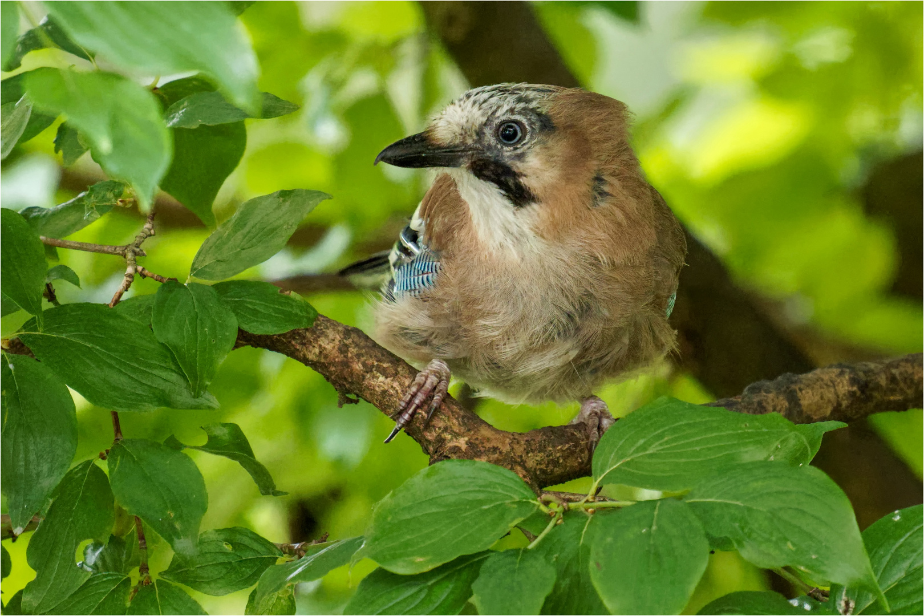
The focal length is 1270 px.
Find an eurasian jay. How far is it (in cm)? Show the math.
Position in the image: (529, 252)
Opposite edges: (515, 402), (545, 86)
Apparent span = √((545 - 515)² + (402 - 86)²) = 317 px
Physical span ≈ 11.2 cm
Distance = focal length × physical span / apparent span = 1270 × 11.2 / 317 = 44.9 cm
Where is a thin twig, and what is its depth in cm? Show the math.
Position in the image: (89, 247)
Opposite edges: (39, 237), (146, 255)
Apparent span = √((146 - 39)² + (255 - 237)²) = 109 px
Physical span ≈ 3.0 cm
Distance = focal length × physical span / apparent span = 1270 × 3.0 / 109 = 35.0 cm
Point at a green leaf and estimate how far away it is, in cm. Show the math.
Position in the image: (697, 444)
Opposite edges: (593, 454), (843, 425)
Apparent span = √((843 - 593)² + (454 - 425)²) = 252 px
Physical span ≈ 5.9 cm
Distance = focal length × physical span / apparent span = 1270 × 5.9 / 252 = 29.7 cm
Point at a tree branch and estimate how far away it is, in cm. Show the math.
Position in the image: (570, 441)
Opposite edges: (238, 339), (916, 404)
Apparent span = √((916 - 238)² + (404 - 339)²) = 681 px
Physical span ≈ 21.9 cm
Distance = focal length × physical span / apparent span = 1270 × 21.9 / 681 = 40.8 cm
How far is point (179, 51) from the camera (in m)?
0.253
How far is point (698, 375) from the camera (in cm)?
57.7
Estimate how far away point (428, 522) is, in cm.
28.8
